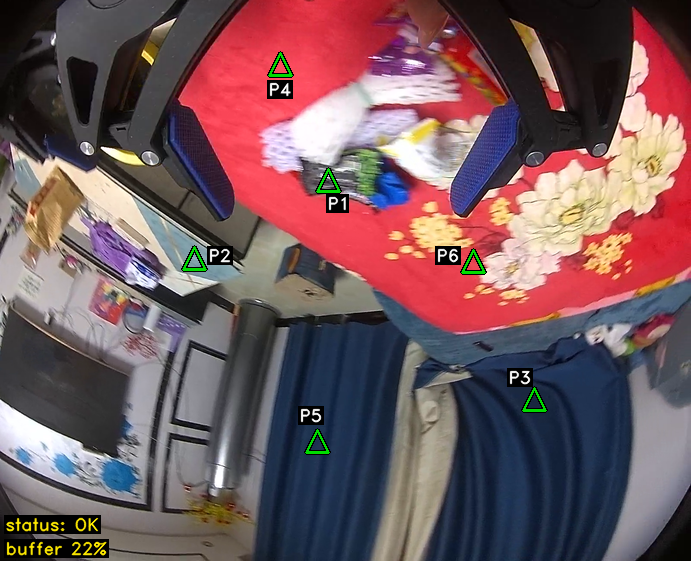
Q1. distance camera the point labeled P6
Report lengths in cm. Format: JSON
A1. {"value_cm": 37.7}

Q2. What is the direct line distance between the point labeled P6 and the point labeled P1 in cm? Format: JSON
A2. {"value_cm": 26.4}

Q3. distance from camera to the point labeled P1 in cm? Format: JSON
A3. {"value_cm": 23.1}

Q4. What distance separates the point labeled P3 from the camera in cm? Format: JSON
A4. {"value_cm": 111.5}

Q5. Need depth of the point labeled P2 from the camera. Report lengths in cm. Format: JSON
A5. {"value_cm": 86.8}

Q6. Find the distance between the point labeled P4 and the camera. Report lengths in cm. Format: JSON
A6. {"value_cm": 16.4}

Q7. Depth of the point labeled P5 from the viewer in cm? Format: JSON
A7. {"value_cm": 177.1}

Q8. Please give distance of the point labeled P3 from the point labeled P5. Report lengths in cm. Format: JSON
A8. {"value_cm": 153.1}

